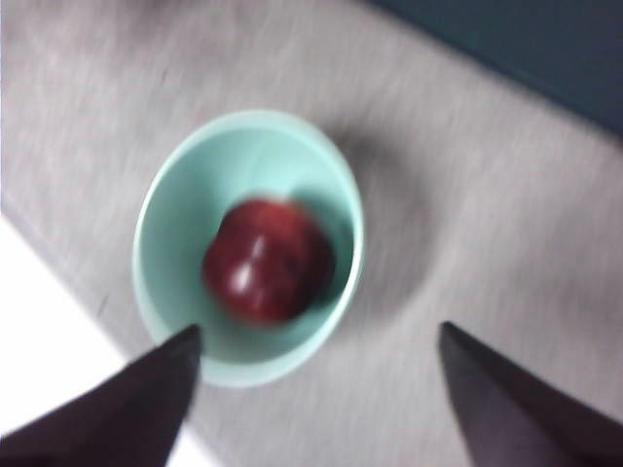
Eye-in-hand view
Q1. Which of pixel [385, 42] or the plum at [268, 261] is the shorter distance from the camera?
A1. It looks like the plum at [268, 261] is nearer.

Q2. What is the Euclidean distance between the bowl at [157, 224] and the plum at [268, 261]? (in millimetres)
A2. They're about 68 mm apart.

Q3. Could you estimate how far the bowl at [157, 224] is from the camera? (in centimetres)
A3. The bowl at [157, 224] sits about 22.5 cm away.

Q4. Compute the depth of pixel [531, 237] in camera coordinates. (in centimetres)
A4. About 21.2 cm from the camera.

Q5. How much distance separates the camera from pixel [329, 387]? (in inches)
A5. Depth: 9.3 in.

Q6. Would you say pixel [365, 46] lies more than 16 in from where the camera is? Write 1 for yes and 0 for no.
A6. 0

